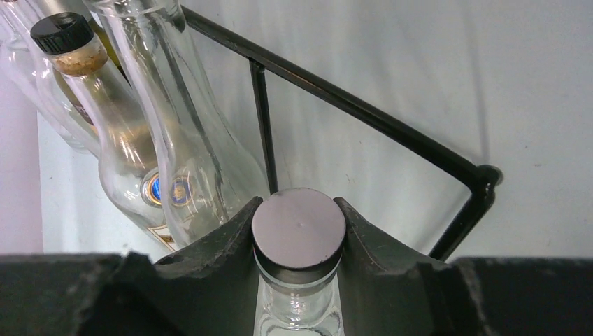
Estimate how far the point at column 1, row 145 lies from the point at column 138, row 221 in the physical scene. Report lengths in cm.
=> The direct distance between the point at column 138, row 221 and the point at column 1, row 145 works out to 69.8 cm.
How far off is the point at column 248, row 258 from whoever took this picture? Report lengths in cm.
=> Looking through the camera, the point at column 248, row 258 is about 10.3 cm away.
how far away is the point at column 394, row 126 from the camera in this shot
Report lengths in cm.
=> The distance between the camera and the point at column 394, row 126 comes out to 7.6 cm.
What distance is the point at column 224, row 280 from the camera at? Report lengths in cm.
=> Judging by eye, the point at column 224, row 280 is 7.3 cm from the camera.
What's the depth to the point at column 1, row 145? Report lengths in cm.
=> In camera coordinates, the point at column 1, row 145 has a depth of 68.2 cm.
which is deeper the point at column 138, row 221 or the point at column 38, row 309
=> Between the point at column 138, row 221 and the point at column 38, row 309, the object deeper in the scene is the point at column 138, row 221.
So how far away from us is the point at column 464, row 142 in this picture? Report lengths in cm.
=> In camera coordinates, the point at column 464, row 142 has a depth of 24.9 cm.
